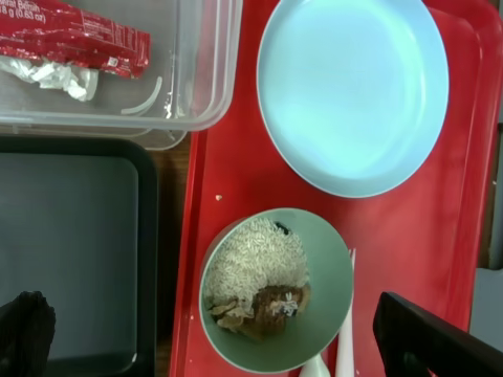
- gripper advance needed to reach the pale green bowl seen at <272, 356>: 102 mm
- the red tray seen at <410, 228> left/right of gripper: Right
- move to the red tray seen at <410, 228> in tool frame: Right 189 mm; down 105 mm; forward 205 mm
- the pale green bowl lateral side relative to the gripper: Right
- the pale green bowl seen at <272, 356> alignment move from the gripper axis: Right 44 mm; down 151 mm
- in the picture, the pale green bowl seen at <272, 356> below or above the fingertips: Below
